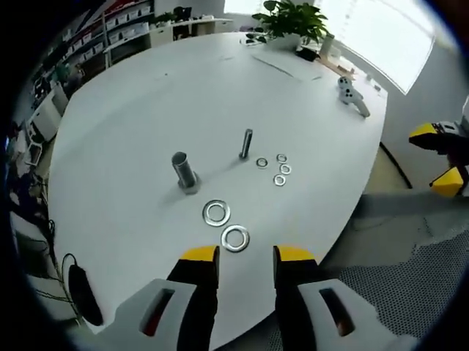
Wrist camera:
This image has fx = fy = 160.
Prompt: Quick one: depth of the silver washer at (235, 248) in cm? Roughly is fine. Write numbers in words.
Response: Eighteen centimetres

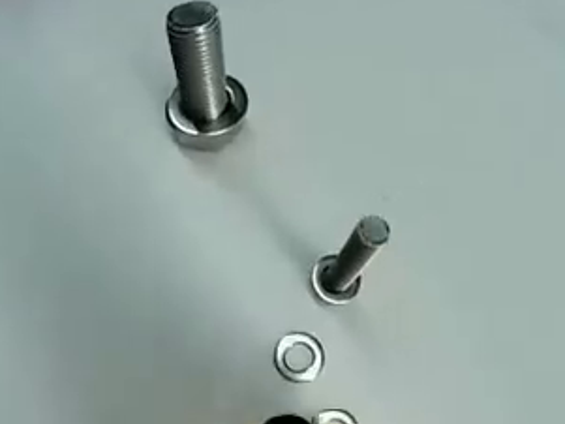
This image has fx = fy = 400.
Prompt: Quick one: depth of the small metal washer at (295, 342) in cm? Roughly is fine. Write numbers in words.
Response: Fifteen centimetres

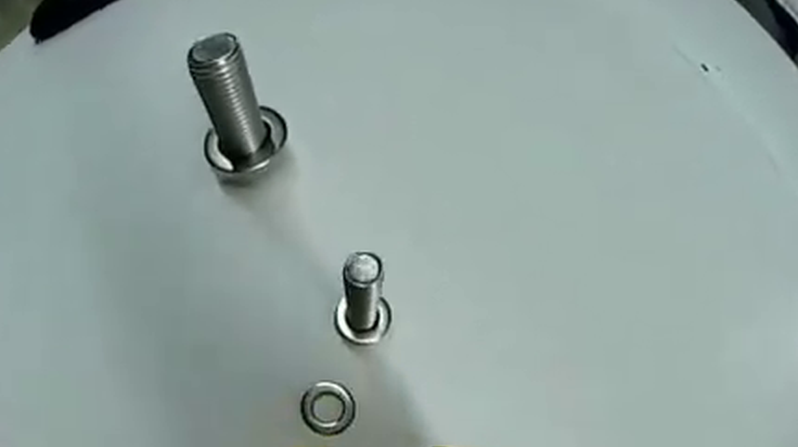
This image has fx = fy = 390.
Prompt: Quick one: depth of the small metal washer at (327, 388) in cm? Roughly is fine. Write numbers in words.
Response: Fourteen centimetres

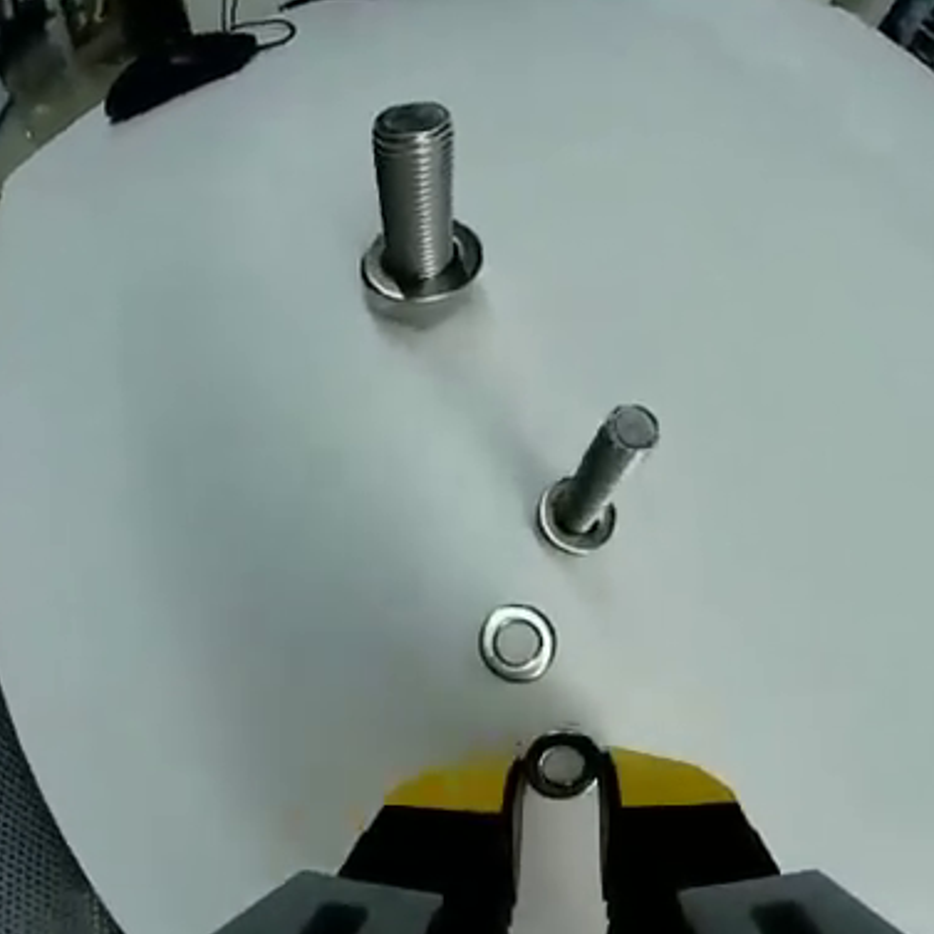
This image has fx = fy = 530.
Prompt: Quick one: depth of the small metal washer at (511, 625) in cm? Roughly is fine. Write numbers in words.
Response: Thirteen centimetres

